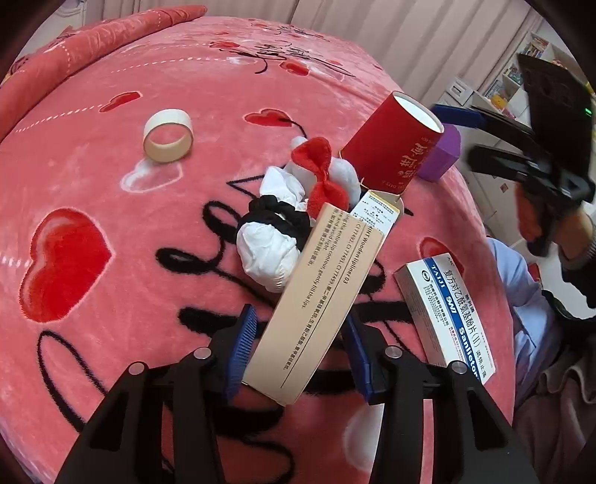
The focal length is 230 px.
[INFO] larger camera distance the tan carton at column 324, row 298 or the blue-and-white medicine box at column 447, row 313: the blue-and-white medicine box
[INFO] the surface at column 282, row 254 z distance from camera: 102mm
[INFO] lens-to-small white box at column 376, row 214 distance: 127mm
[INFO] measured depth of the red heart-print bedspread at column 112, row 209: 119mm
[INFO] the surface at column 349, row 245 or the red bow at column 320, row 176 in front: the surface at column 349, row 245
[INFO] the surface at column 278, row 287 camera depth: 106mm
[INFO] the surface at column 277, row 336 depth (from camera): 90mm
